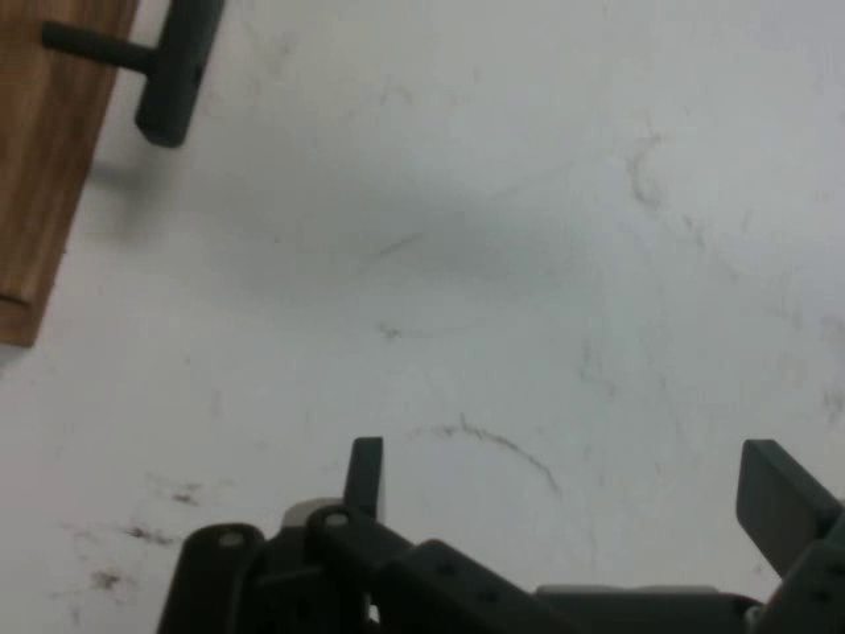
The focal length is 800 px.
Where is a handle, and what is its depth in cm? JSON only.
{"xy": [173, 73], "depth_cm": 27.9}
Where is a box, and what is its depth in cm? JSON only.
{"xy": [46, 157], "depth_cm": 30.4}
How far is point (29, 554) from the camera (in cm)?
32.5
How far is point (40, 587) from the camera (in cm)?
32.4
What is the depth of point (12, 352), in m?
0.333
